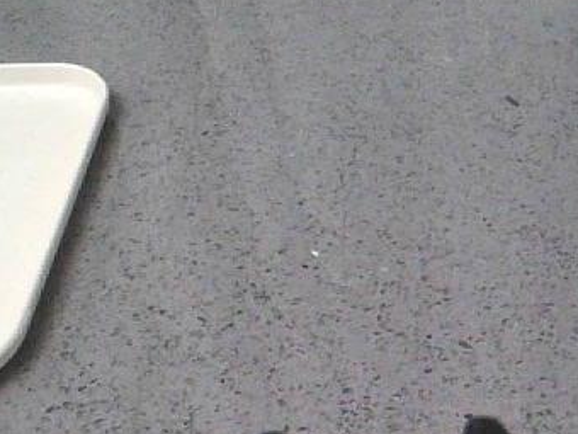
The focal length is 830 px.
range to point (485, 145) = 0.41 metres
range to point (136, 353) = 0.33 metres
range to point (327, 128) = 0.43 metres
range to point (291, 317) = 0.34 metres
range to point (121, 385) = 0.32 metres
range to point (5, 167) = 0.42 metres
